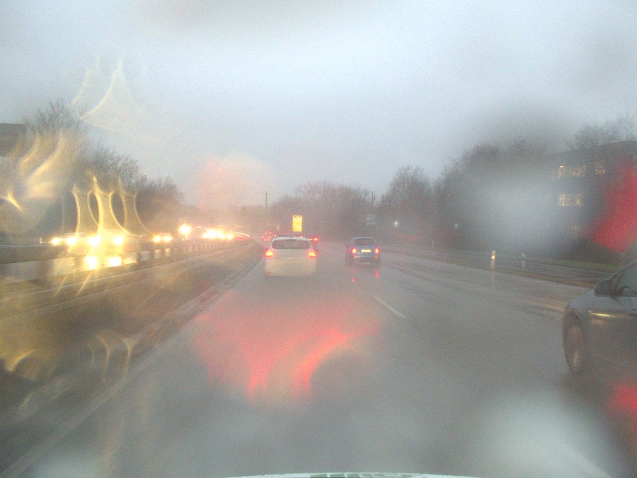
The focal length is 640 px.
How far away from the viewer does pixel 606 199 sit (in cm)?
4786

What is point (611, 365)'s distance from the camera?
22.0ft

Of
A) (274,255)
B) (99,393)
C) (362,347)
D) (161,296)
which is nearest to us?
(99,393)

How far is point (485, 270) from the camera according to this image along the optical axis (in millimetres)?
32471

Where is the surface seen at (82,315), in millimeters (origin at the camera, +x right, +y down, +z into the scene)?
(-3729, 1152, 10227)

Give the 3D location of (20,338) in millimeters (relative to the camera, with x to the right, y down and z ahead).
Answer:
(-3890, 1241, 8449)

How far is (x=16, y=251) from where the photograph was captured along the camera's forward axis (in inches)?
286

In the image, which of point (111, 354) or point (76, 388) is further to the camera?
point (111, 354)

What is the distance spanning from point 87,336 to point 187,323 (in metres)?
2.55

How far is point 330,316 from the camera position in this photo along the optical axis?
63.7 feet

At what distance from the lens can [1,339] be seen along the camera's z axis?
7.51 m

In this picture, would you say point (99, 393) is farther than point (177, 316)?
No

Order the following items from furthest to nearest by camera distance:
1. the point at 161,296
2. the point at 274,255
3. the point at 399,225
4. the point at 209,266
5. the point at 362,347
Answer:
the point at 399,225, the point at 209,266, the point at 274,255, the point at 161,296, the point at 362,347

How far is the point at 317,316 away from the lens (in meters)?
19.4

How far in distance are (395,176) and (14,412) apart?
58729 mm

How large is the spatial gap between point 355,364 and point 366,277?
25132 millimetres

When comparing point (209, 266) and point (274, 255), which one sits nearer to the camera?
point (274, 255)

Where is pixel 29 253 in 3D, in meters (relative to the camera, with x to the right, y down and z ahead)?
(-3.46, 0.16, 7.76)

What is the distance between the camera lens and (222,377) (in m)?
6.81

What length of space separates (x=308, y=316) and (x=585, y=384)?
42.9 ft

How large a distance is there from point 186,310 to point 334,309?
6933mm

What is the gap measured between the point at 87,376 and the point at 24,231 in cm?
6349

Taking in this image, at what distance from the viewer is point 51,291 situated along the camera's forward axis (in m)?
8.63
